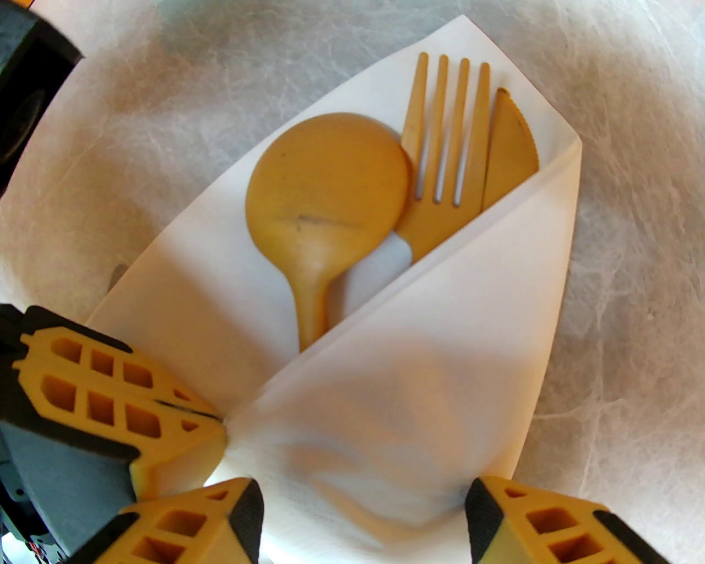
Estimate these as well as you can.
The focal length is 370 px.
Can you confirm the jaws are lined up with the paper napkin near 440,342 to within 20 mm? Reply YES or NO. NO
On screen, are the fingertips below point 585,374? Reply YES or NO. YES
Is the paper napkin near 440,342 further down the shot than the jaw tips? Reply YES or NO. NO
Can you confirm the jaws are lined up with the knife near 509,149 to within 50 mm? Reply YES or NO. NO
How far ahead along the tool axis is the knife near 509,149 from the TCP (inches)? roughly 1.3 in
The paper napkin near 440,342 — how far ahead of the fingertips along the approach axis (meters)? roughly 0.015 m
